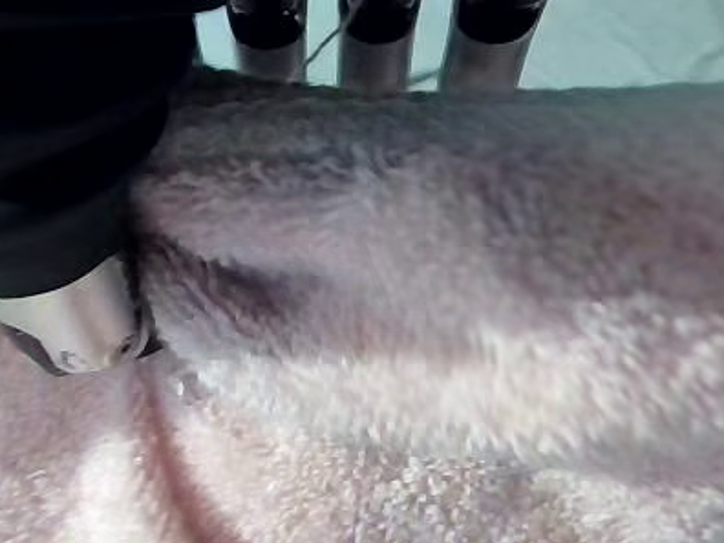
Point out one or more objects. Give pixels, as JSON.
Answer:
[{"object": "towel", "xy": [456, 384]}]

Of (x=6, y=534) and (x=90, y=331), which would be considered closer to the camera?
(x=90, y=331)

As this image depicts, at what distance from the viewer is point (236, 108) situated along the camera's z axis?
0.091 metres

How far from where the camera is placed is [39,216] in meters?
0.056

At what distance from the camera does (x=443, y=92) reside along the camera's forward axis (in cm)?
11.3

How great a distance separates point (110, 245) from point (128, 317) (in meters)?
0.013

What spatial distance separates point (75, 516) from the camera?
10.0 cm

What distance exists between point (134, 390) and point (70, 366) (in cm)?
2.7

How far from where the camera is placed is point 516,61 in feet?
0.353

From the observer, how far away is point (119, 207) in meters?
0.073

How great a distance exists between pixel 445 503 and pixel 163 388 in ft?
0.181

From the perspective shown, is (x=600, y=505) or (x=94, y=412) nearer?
(x=94, y=412)

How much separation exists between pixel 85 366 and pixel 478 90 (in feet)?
0.293

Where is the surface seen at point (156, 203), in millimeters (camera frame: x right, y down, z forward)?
(-34, -11, 88)

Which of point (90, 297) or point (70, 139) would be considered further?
point (90, 297)

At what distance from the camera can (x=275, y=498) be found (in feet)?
0.340

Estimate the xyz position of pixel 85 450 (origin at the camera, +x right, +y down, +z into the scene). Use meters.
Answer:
(-0.052, 0.033, 0.099)

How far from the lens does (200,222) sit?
9.3cm
